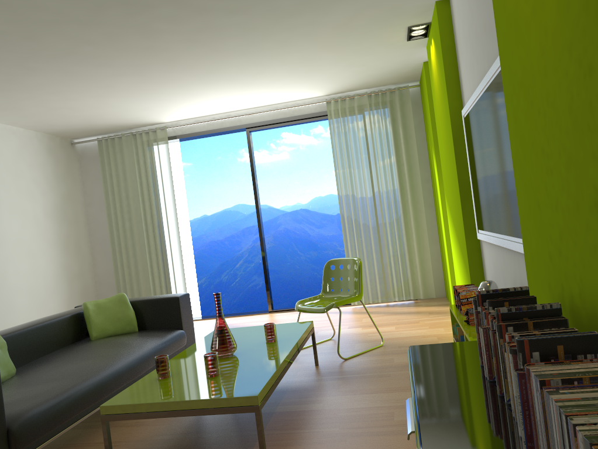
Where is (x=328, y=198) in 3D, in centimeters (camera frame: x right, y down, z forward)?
(73, -64, 1281)

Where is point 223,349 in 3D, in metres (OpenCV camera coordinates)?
(-0.46, 0.76, 3.18)

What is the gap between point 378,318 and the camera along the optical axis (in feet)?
18.3

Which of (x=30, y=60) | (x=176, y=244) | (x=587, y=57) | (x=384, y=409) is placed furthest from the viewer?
(x=176, y=244)

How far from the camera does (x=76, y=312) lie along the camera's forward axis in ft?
14.1

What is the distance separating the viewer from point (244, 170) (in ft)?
42.4

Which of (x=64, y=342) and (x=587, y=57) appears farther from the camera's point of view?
(x=64, y=342)

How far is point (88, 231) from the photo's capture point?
23.5 feet

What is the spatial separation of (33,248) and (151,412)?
433cm

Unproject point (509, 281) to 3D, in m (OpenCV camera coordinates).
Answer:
(1.21, 0.33, 2.98)

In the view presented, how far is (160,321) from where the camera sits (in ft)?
14.8

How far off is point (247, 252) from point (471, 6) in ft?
33.8

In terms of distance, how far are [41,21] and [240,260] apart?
9.75m

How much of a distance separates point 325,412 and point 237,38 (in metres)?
2.87

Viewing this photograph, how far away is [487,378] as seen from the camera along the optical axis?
1558 millimetres

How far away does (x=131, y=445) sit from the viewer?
2.90 metres

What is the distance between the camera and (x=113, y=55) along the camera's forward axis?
4.17 m

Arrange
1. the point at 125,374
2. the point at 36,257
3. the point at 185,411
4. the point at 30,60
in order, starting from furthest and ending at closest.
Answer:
1. the point at 36,257
2. the point at 30,60
3. the point at 125,374
4. the point at 185,411

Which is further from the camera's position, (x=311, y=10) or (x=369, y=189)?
(x=369, y=189)

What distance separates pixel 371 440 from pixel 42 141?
5.66 m

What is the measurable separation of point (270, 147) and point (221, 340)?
10.1 m

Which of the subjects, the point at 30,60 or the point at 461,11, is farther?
the point at 30,60

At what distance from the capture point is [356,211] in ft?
21.0
